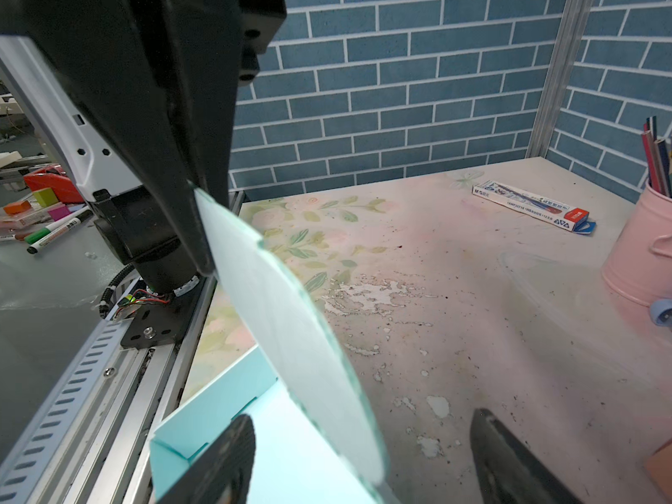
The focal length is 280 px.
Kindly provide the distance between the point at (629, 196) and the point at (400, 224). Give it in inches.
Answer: 17.3
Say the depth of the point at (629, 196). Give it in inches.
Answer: 19.6
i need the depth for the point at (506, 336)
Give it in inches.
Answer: 11.7
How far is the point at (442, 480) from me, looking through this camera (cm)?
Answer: 20.9
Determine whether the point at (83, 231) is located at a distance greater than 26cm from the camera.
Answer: Yes
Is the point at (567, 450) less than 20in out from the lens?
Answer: Yes
